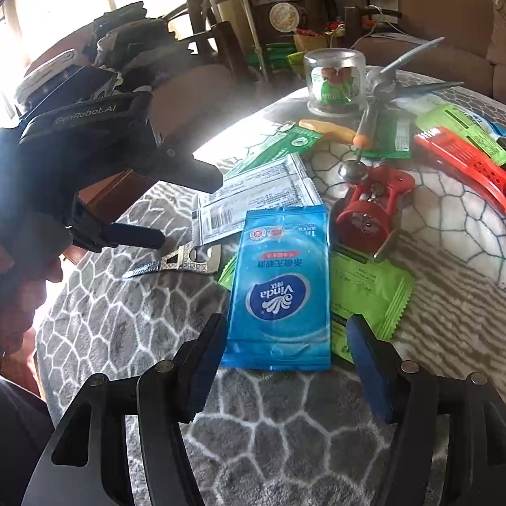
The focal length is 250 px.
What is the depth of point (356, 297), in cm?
14.9
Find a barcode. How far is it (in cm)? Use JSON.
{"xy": [223, 219], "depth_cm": 20.7}
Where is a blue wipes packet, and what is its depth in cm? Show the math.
Pixel: (279, 308)
Edge pixels: (232, 287), (329, 287)
Apparent span = 329 - 232 = 97 px
Physical span ≈ 6.3 cm
Distance = focal length × physical span / apparent span = 250 × 6.3 / 97 = 16.2 cm
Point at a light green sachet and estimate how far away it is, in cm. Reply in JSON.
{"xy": [448, 116], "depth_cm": 23.2}
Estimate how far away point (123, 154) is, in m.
0.095
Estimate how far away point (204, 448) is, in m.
0.108
